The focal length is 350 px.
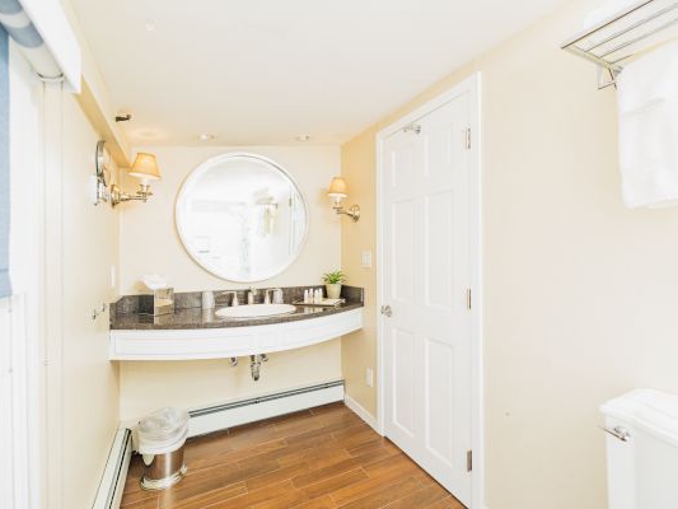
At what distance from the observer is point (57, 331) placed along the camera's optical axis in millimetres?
1168

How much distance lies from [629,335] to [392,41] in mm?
1397

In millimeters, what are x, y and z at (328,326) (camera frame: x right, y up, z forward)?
(-69, -493, 2369)

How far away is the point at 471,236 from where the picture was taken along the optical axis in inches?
64.8

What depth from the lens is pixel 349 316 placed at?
8.21 ft

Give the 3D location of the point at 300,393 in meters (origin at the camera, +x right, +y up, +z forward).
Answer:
(-0.30, -1.10, 2.74)

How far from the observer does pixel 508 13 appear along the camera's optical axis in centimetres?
128

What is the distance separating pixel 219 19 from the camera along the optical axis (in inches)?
50.5

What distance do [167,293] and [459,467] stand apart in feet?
6.69

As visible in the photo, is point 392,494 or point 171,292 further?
point 171,292

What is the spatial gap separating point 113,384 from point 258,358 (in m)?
0.87

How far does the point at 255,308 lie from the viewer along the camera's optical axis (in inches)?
99.2

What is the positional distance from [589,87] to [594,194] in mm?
370

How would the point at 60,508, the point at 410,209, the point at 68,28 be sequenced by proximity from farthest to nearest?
1. the point at 410,209
2. the point at 60,508
3. the point at 68,28

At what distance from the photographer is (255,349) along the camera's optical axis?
6.88ft

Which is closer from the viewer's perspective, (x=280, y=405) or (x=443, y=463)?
(x=443, y=463)

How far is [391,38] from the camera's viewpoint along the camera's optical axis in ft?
4.68

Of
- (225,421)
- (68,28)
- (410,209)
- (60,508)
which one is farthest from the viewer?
(225,421)

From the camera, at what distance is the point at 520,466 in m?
1.43

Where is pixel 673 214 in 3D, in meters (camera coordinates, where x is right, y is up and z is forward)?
(0.97, 0.12, 0.98)

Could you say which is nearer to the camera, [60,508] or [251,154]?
[60,508]

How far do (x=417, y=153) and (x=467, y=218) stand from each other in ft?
1.82

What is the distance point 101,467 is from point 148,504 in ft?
0.99
